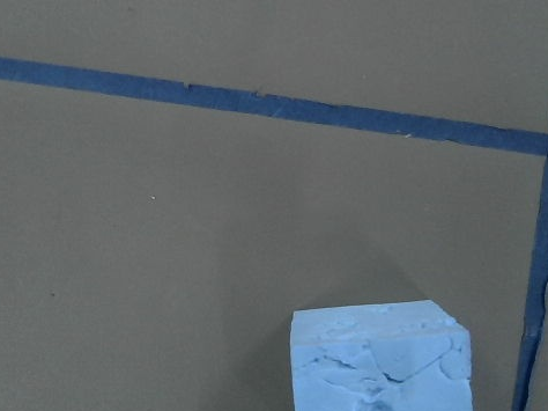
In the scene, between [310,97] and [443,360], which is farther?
[310,97]

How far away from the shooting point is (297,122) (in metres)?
0.243

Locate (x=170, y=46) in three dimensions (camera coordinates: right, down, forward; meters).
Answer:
(-0.047, -0.072, 0.246)

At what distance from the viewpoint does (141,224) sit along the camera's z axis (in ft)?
0.815

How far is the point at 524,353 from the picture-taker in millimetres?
236

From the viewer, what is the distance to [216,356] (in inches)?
9.72

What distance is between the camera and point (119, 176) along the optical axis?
249mm

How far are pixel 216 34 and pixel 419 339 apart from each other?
0.158m

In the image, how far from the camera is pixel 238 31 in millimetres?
244

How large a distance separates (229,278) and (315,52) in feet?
0.358

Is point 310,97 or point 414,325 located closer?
point 414,325

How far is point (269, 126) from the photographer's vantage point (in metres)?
0.243

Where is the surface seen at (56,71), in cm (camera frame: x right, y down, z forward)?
(-9.9, -6.1, 25.0)

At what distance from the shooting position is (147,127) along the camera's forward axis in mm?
247

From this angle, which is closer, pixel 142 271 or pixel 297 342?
pixel 297 342

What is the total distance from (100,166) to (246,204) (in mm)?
69

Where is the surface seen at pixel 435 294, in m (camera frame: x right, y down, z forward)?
(0.073, 0.040, 0.239)

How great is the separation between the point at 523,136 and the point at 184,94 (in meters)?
0.154

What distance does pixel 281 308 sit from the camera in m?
0.245

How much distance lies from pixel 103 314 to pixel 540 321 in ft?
0.648

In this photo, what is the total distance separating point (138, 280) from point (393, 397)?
127 millimetres
